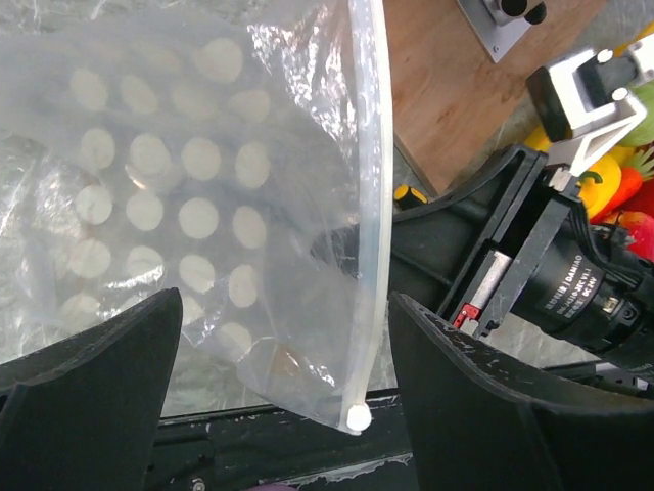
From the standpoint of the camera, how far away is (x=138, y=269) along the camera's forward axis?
1.113 feet

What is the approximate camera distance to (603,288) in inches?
8.51

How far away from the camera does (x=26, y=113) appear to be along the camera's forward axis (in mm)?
309

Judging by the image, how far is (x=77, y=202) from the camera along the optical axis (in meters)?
0.324

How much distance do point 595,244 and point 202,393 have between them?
0.996 feet

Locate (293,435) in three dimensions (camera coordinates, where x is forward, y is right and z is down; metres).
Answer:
(0.402, -0.031, 0.174)

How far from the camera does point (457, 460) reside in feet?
0.281

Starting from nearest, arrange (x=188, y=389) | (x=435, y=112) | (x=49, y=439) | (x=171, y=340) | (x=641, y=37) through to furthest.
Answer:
(x=49, y=439) → (x=171, y=340) → (x=188, y=389) → (x=435, y=112) → (x=641, y=37)

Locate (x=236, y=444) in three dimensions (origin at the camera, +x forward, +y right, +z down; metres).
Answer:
(0.375, -0.079, 0.172)

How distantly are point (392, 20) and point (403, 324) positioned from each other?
417 mm

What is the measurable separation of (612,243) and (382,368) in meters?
0.275

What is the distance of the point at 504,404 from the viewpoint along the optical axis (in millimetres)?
67

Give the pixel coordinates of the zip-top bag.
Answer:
[177, 194]

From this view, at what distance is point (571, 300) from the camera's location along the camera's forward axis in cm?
21.8

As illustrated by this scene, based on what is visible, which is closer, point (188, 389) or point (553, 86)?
point (553, 86)

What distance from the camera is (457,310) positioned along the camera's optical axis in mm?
221

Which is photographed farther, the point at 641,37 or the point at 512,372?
the point at 641,37

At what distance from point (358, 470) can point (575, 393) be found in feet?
1.345
